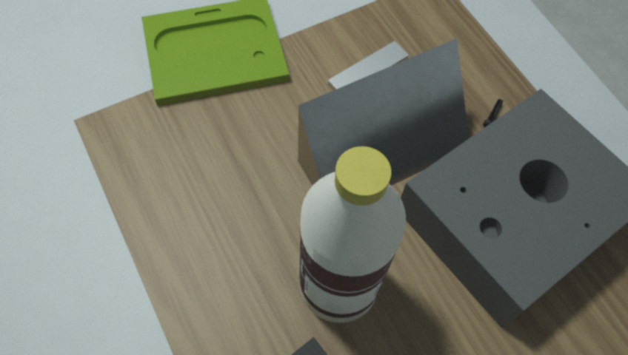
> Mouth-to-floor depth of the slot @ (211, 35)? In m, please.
0.007 metres
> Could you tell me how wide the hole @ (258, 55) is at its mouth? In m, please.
0.011 metres
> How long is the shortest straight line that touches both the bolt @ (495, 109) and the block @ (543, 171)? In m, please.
0.010 metres
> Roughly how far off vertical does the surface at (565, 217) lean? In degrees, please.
90°
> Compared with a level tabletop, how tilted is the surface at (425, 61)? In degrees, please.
56°
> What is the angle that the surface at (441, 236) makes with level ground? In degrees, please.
90°
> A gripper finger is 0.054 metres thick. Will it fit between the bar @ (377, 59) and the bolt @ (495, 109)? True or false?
true
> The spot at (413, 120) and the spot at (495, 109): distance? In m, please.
0.104 metres
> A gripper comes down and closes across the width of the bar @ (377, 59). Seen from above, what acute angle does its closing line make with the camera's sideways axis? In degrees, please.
50°
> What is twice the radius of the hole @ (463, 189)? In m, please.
0.006 metres
